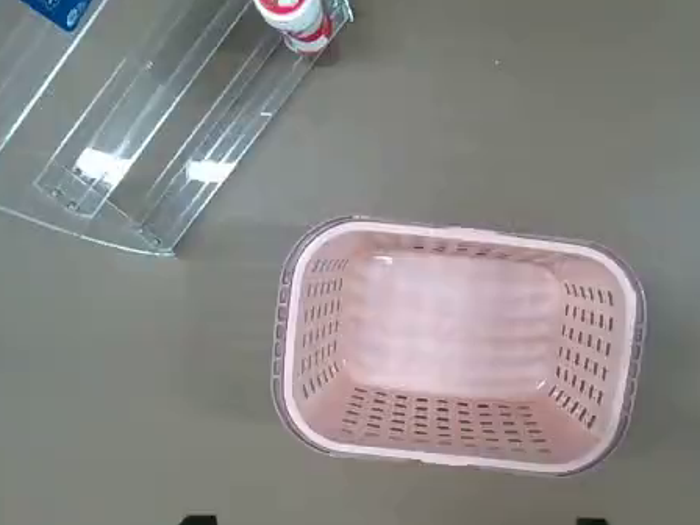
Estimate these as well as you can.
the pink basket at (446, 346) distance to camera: 66.7cm
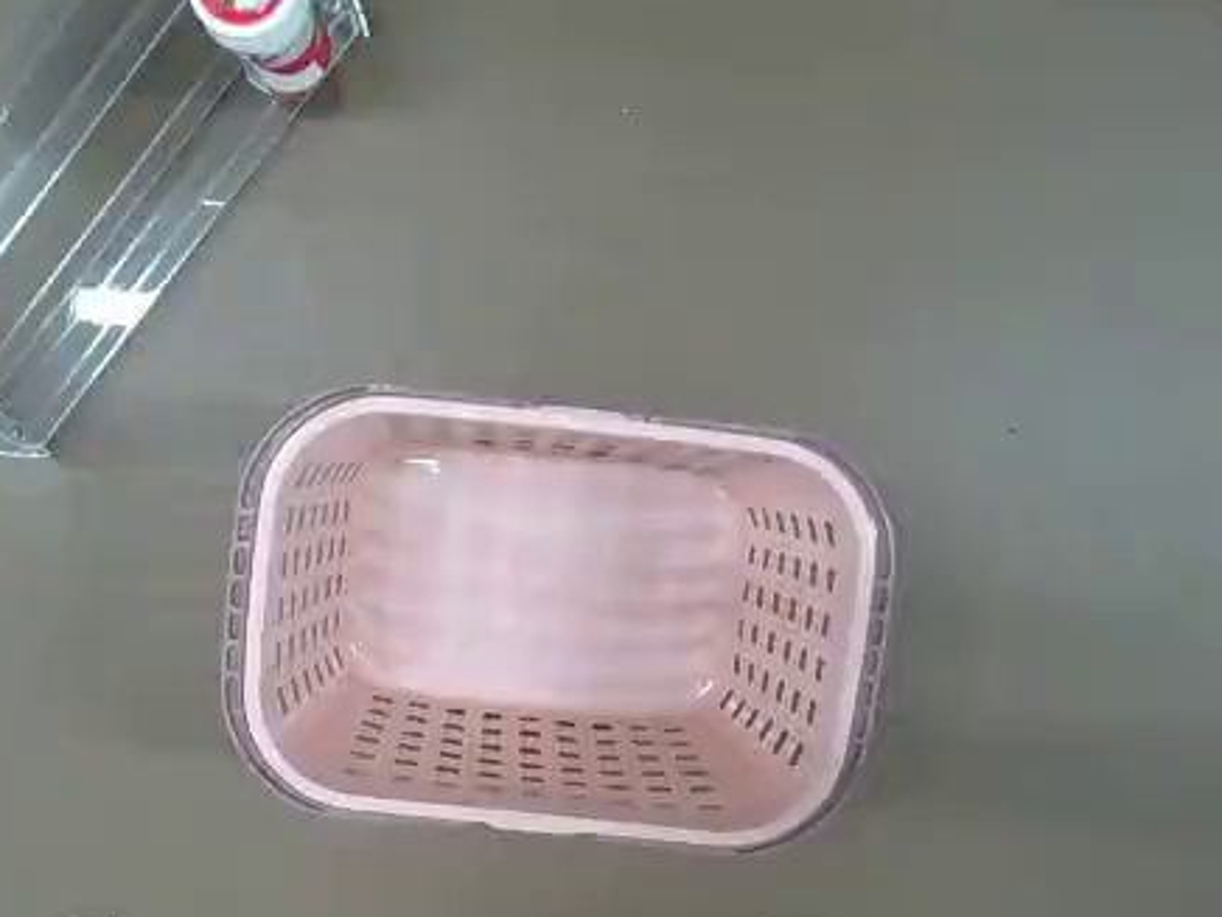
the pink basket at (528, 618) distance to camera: 66.6cm
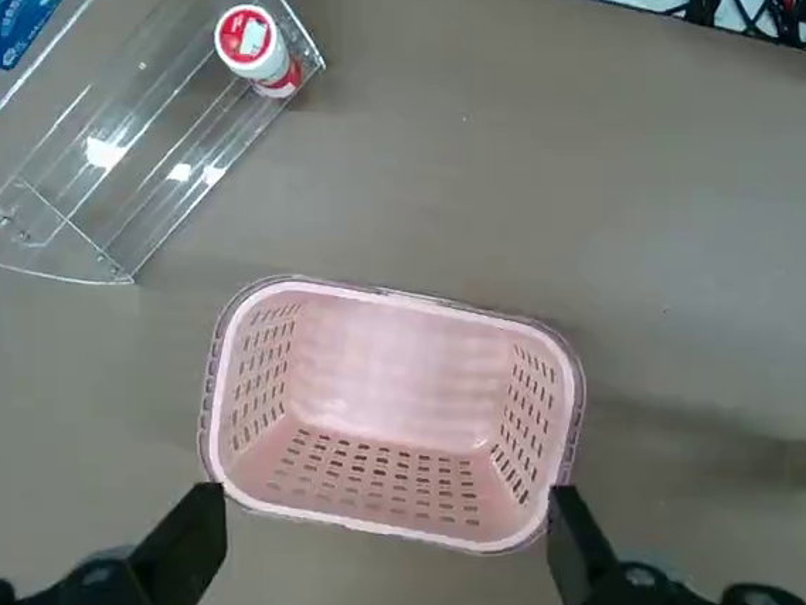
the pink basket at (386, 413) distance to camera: 61.1cm
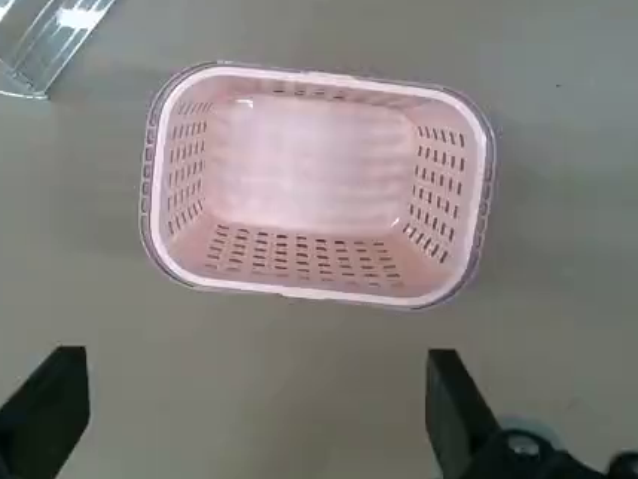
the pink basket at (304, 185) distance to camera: 66.7cm
